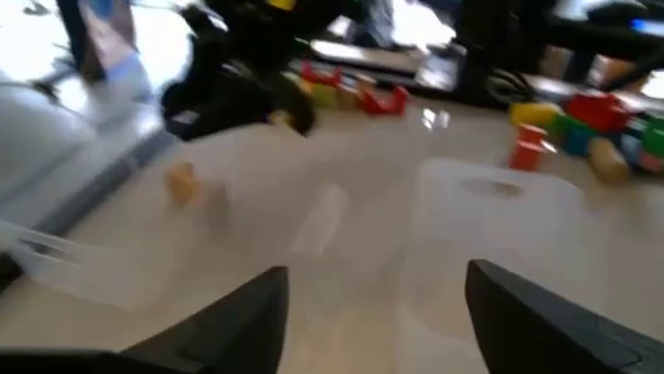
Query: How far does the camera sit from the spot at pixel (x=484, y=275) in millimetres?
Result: 97
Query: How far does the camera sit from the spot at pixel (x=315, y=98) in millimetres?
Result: 637
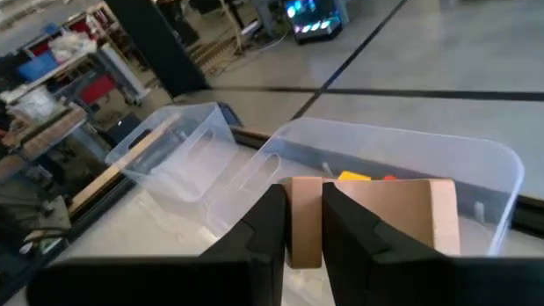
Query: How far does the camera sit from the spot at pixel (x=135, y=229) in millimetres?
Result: 428
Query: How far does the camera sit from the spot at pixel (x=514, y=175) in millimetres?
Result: 172
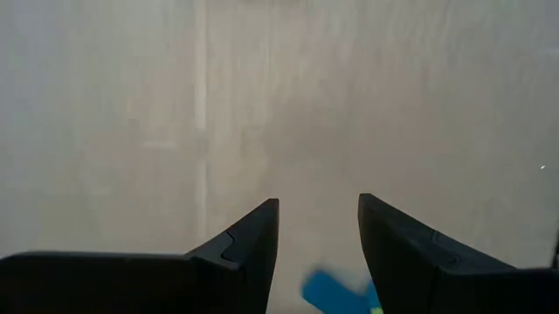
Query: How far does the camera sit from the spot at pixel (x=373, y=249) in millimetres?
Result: 89
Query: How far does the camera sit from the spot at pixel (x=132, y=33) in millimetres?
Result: 249
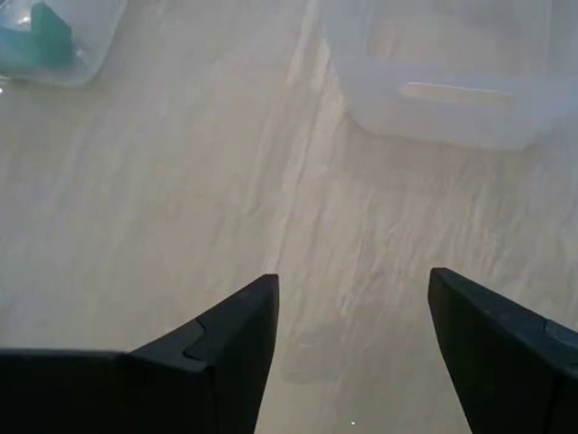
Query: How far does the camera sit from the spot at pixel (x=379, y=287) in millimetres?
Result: 228
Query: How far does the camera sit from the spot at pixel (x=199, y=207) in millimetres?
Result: 263
